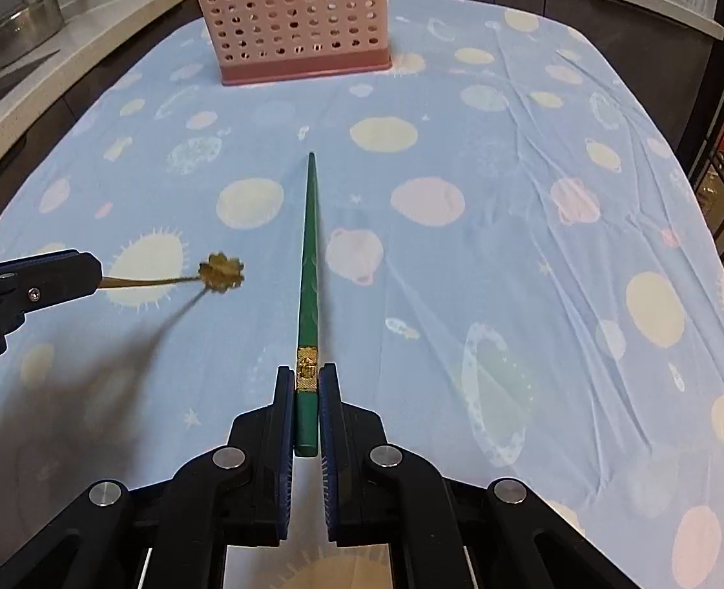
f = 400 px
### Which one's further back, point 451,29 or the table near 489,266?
point 451,29

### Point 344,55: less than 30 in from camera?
Yes

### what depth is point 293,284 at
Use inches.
8.9

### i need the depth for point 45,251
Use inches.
10.0

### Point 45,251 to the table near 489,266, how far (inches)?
13.3

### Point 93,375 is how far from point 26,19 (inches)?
37.7

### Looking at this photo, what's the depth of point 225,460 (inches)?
2.9

